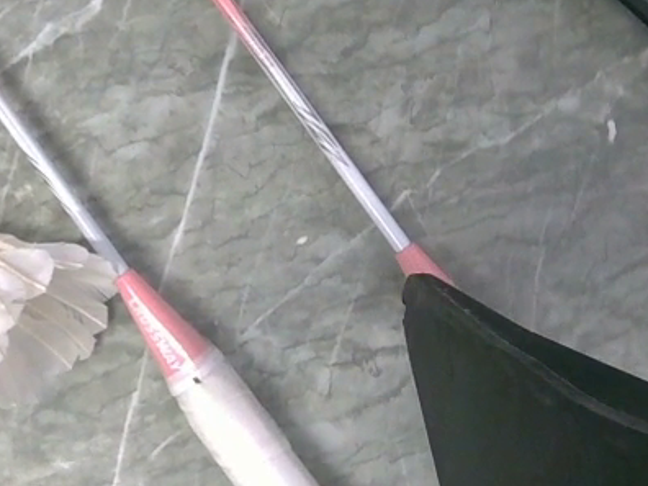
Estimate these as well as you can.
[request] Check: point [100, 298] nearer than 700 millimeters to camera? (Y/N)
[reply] Y
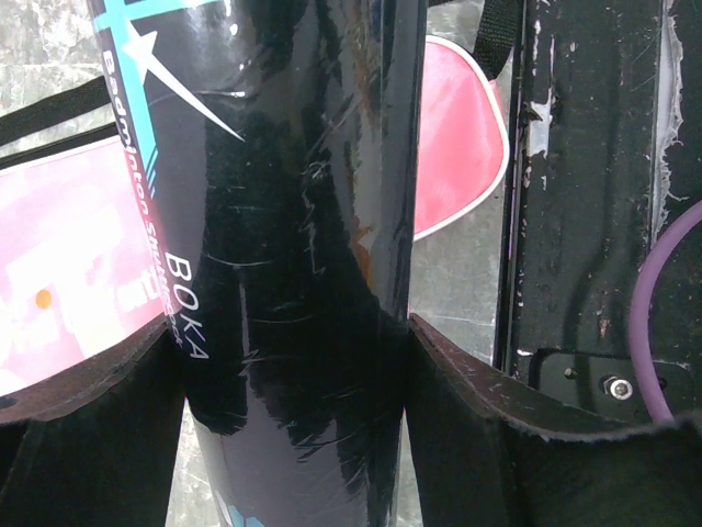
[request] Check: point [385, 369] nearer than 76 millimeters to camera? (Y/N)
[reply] N
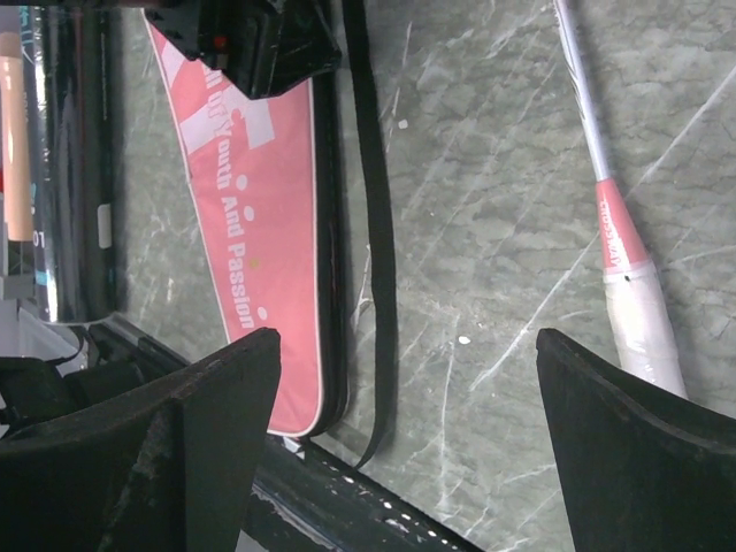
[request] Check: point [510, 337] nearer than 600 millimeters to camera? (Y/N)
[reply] Y
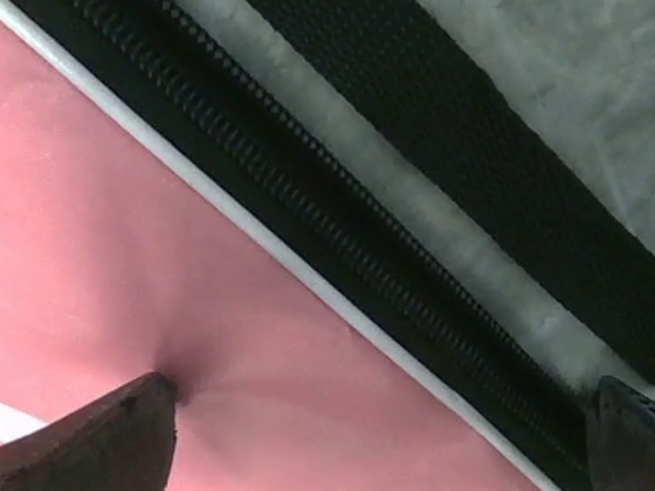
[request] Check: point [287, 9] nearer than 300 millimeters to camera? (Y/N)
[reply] Y
